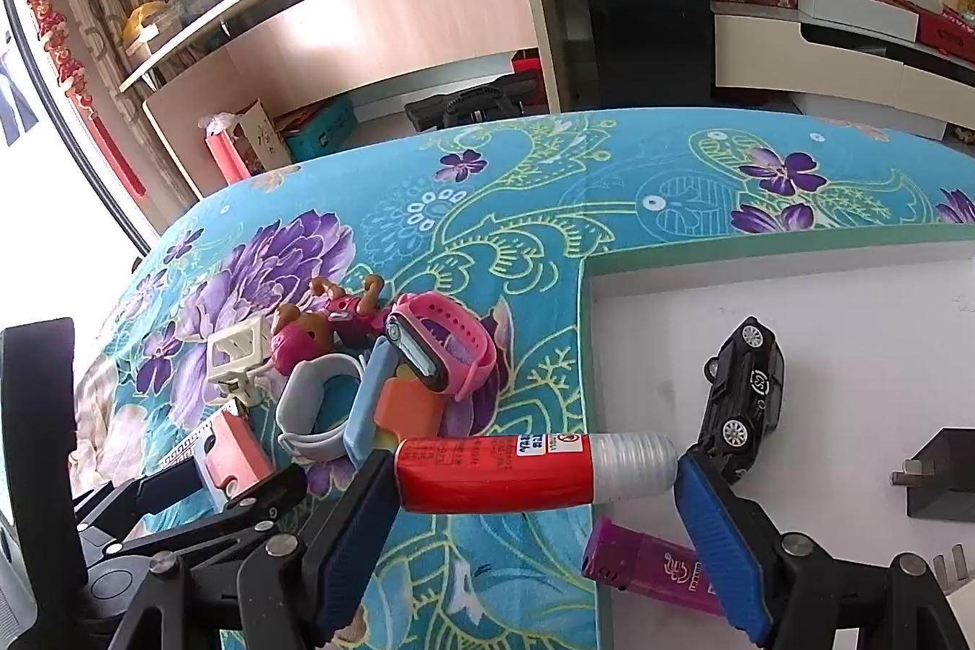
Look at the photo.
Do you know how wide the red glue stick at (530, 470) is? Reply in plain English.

The real width of the red glue stick at (530, 470) is roughly 0.8 in.

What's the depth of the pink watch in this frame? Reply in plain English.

The pink watch appears at a camera distance of 7.4 in.

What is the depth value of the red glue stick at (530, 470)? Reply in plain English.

The red glue stick at (530, 470) is at a depth of 4.3 in.

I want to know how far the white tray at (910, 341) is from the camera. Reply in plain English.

The camera sees the white tray at (910, 341) at a depth of 6.8 in.

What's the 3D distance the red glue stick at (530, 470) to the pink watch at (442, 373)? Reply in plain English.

The pink watch at (442, 373) lies at a distance from the red glue stick at (530, 470) of about 3.6 in.

